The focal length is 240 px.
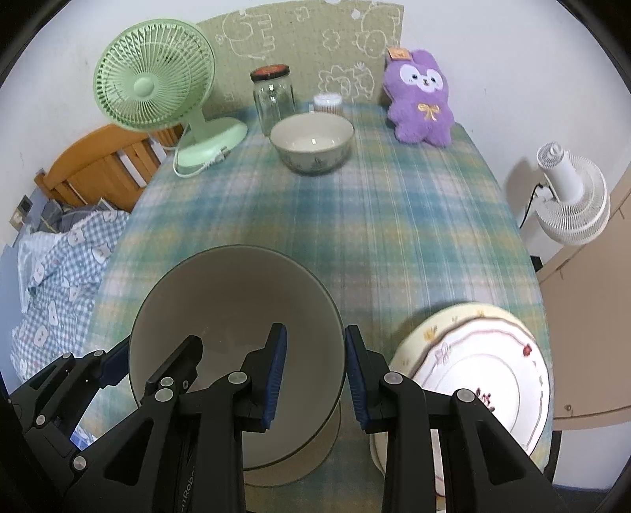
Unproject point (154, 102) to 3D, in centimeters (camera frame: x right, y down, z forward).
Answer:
(-24.3, -25.6, 24.2)

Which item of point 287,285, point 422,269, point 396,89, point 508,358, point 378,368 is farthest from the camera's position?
point 396,89

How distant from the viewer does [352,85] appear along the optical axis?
0.427m

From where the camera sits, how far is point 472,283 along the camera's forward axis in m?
0.259

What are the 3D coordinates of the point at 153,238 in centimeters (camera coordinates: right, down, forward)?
(-26.2, -5.2, 33.4)

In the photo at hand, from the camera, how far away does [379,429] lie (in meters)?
0.064

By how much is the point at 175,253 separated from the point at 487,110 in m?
0.752

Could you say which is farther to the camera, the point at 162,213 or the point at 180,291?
the point at 162,213

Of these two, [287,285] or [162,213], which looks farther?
[162,213]

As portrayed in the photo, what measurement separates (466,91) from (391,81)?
0.740ft

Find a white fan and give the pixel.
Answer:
(572, 201)

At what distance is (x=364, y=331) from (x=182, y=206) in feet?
1.124

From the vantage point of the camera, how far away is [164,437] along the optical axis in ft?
0.151

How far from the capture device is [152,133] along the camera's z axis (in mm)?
485

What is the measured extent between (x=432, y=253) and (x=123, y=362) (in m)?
0.329

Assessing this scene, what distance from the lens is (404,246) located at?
29.2 cm

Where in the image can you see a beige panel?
(588, 300)

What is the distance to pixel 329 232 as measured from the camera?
0.309m

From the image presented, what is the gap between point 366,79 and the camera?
1.337 feet
